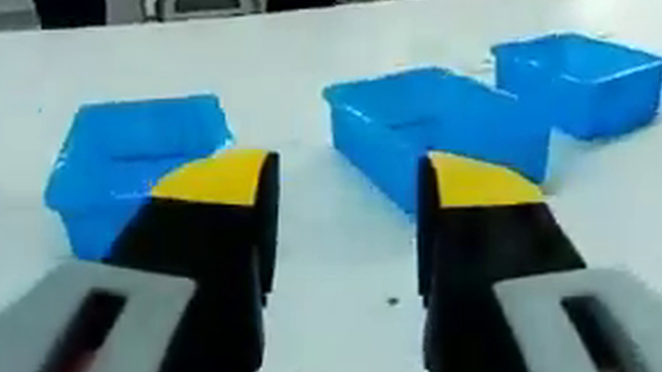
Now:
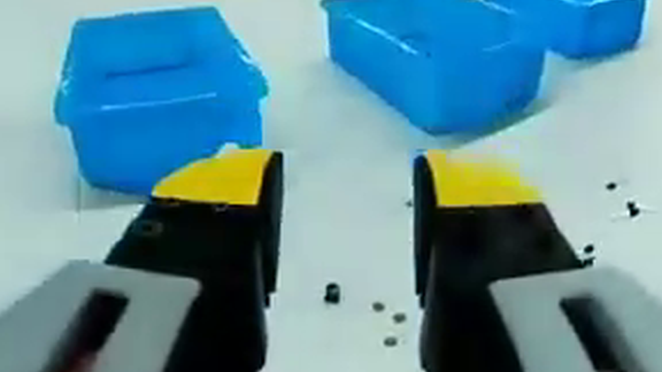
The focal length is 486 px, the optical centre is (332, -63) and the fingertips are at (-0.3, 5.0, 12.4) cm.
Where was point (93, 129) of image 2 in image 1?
[77, 215]
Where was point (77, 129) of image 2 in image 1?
[67, 215]
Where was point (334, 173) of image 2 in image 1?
[331, 266]
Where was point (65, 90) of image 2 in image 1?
[58, 175]
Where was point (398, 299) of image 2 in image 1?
out of view
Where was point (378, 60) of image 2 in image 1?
[378, 152]
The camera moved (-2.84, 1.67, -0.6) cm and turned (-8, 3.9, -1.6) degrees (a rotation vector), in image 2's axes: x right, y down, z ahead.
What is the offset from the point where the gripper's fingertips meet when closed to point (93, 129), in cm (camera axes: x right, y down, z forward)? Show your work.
Same point in image 1: (77, 215)
Lens distortion: too large to triangulate
Estimated depth ≈ 22.0 cm
Right of the camera ≈ -12.7 cm
Down from the camera ≈ 10.2 cm
From the fingertips = (right, down, depth) − fingertips = (-12.7, 10.2, 22.0) − (-0.3, 5.0, 12.4) = (-12.4, 5.2, 9.6) cm
If I closed now, would that point be between the fingertips? no
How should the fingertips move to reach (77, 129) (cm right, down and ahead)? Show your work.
Same point in image 1: (67, 215)
Lens distortion: too large to triangulate
Estimated depth ≈ 21.7 cm
Right of the camera ≈ -13.5 cm
Down from the camera ≈ 10.2 cm
From the fingertips = (right, down, depth) − fingertips = (-13.5, 10.2, 21.7) − (-0.3, 5.0, 12.4) = (-13.2, 5.2, 9.3) cm
If I closed now, would that point be between the fingertips? no
